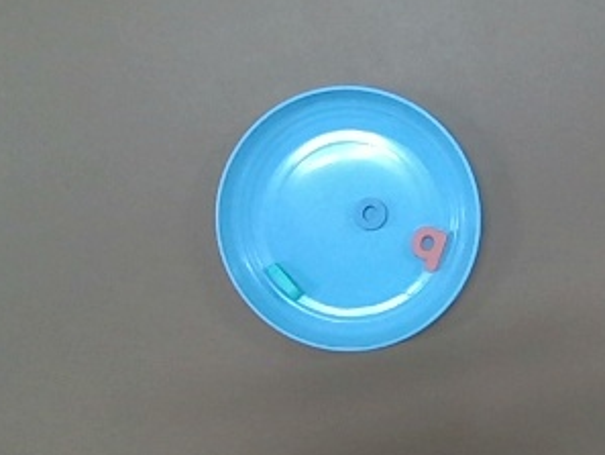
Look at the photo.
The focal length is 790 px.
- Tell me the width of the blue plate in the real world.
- Approx. 19.6 centimeters
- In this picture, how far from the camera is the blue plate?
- Approx. 60.3 centimeters
